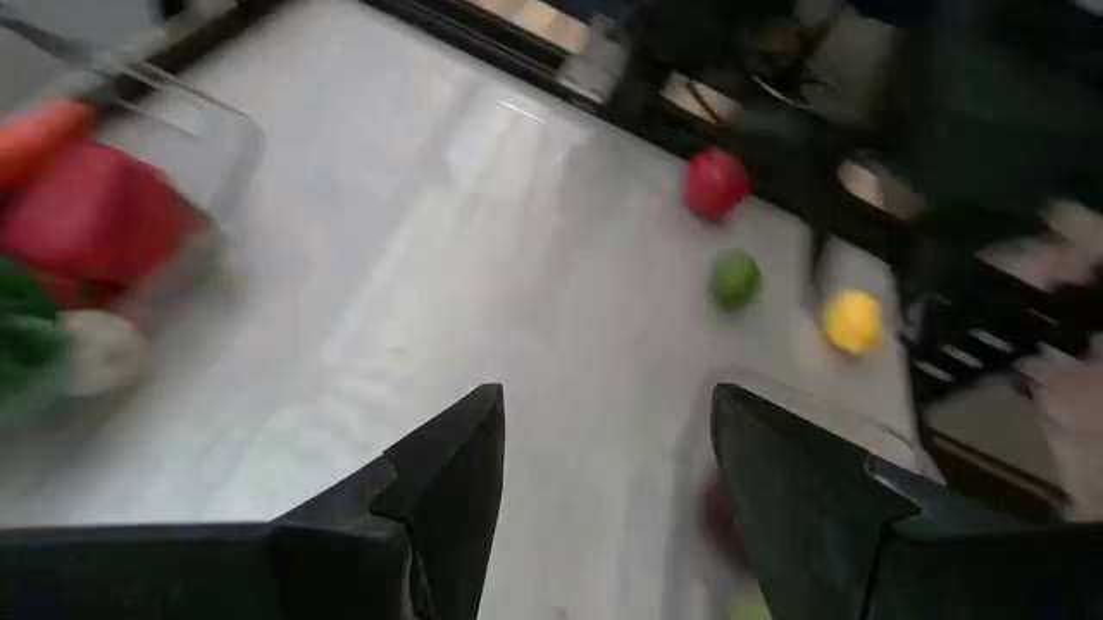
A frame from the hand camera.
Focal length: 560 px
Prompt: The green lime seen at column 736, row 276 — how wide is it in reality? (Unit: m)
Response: ~0.041 metres.

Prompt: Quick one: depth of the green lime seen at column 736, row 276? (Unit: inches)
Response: ~19.6 inches.

